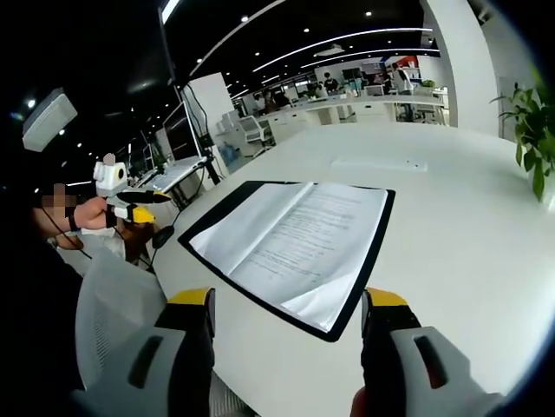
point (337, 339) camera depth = 0.163 meters
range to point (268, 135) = 3.331 meters
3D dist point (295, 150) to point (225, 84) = 4.901 meters
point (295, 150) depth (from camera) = 0.768 meters
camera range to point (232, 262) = 0.311 meters
